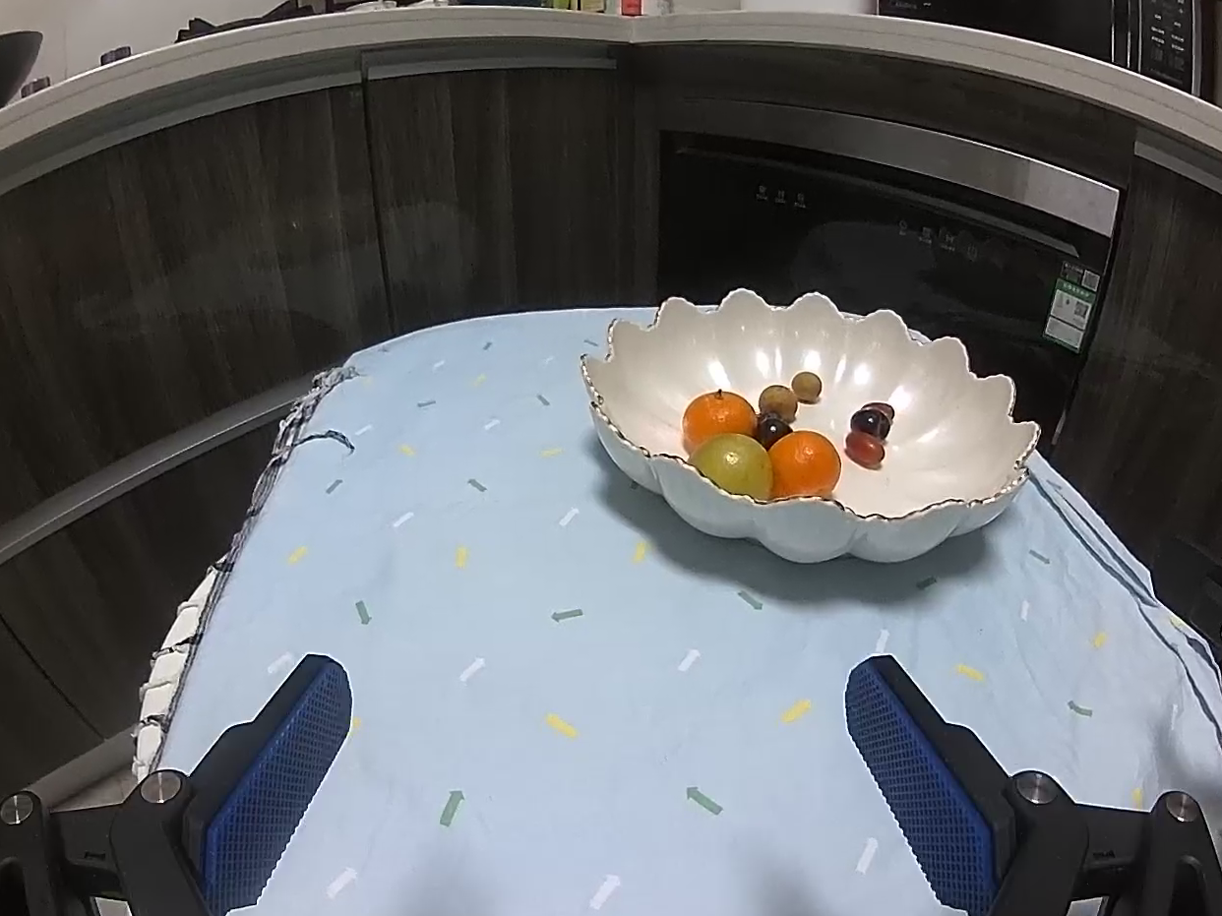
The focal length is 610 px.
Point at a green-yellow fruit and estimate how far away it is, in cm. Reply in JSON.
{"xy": [733, 465], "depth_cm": 30.4}
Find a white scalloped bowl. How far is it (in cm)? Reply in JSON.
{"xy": [930, 522], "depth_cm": 24.1}
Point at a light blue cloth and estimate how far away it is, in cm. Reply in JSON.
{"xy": [526, 606], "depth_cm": 29.4}
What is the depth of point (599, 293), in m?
0.87
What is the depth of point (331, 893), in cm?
17.0
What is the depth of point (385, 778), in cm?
21.3
